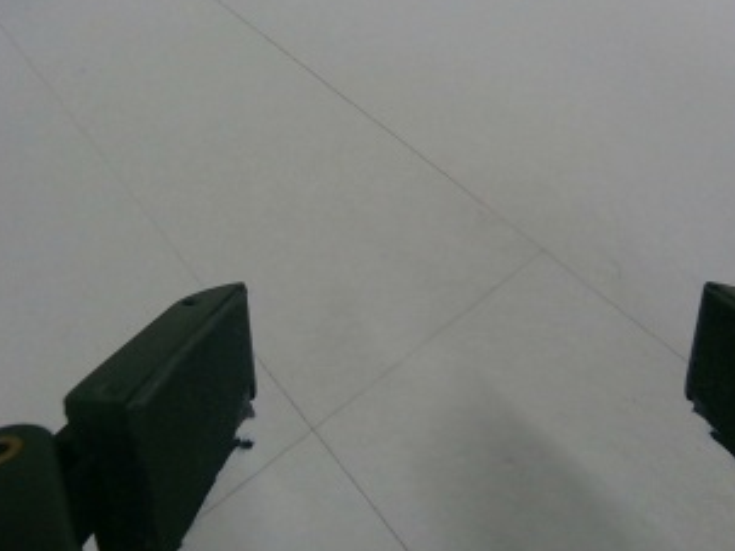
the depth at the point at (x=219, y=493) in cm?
13.9

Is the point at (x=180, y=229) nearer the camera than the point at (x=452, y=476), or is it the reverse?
point at (x=452, y=476)

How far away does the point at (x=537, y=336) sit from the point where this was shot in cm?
15.7

